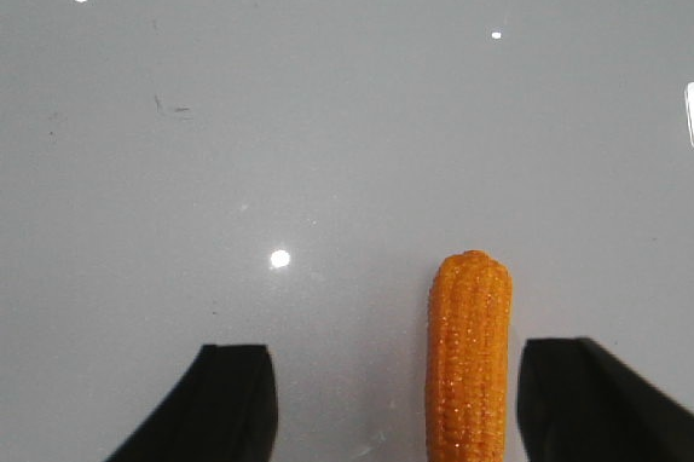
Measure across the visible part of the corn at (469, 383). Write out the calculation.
True span ~ 4.0 cm
Edge pixels: (426, 381), (505, 385)
Span in the image = sqrt((505 - 426)**2 + (385 - 381)**2) = 79 px
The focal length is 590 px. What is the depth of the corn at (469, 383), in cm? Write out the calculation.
Distance from the camera = focal length * true span / span in the image = 590 * 4.0 / 79 = 29.9 cm
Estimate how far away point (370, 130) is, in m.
0.444
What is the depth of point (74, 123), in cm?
43.9
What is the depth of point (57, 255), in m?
0.375
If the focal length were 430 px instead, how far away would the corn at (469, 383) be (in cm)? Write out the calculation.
Distance from the camera = focal length * true span / span in the image = 430 * 4.0 / 79 = 21.8 cm
